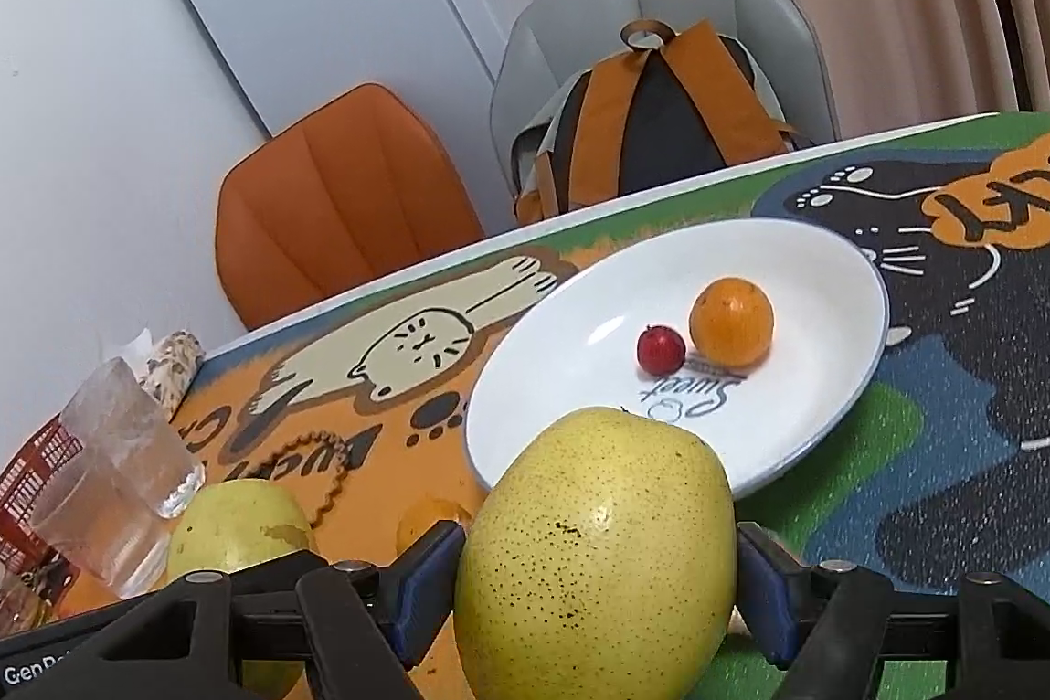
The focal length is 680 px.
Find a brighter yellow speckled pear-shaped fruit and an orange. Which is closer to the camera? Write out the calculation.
Brighter yellow speckled pear-shaped fruit: pixel (597, 577), depth ≈ 11.0 cm
Orange: pixel (728, 313), depth ≈ 31.1 cm
Comparison: 11.0 < 31.1
Answer: brighter yellow speckled pear-shaped fruit
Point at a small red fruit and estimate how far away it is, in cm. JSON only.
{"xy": [662, 346], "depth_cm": 34.3}
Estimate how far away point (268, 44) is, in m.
1.086
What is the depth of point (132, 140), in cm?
94.0
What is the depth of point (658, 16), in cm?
83.1
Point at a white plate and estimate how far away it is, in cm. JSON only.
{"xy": [567, 358], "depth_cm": 37.3}
